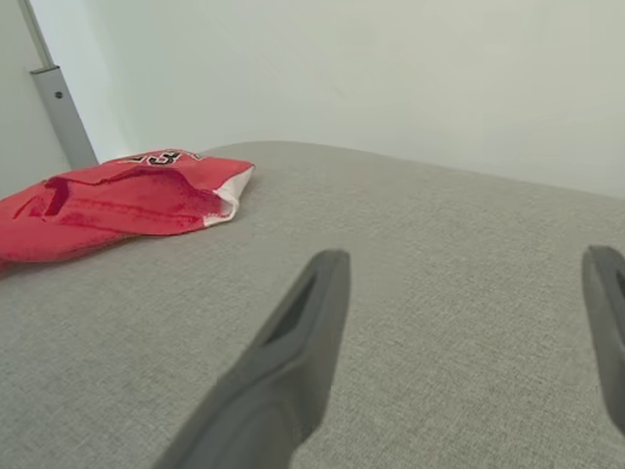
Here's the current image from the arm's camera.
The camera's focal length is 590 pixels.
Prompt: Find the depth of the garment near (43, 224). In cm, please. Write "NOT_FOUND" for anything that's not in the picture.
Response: About 43.8 cm from the camera.

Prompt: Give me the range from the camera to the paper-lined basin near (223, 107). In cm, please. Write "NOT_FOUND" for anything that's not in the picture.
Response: NOT_FOUND

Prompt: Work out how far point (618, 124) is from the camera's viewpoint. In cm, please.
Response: I'd say 49.0 cm.

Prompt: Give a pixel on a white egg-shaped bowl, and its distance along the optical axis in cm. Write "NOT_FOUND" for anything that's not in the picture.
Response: NOT_FOUND

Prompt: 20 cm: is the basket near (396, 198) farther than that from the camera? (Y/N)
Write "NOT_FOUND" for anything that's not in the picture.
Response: NOT_FOUND

